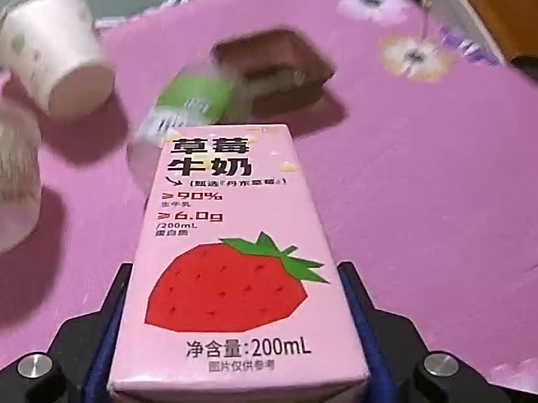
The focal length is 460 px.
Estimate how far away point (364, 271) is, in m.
0.218
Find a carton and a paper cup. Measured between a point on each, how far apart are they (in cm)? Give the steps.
Carton: pixel (240, 370), depth ≈ 7.7 cm
Paper cup: pixel (44, 37), depth ≈ 28.7 cm
Gap in the image plane ≈ 17.7 cm
Depth gap = 28.7 - 7.7 = 21.0 cm
Total distance = sqrt(gap in the image plane^2 + depth gap^2) = sqrt(17.7^2 + 21.0^2) = 27.5 cm
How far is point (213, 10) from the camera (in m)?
0.388
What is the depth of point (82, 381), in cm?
7.3
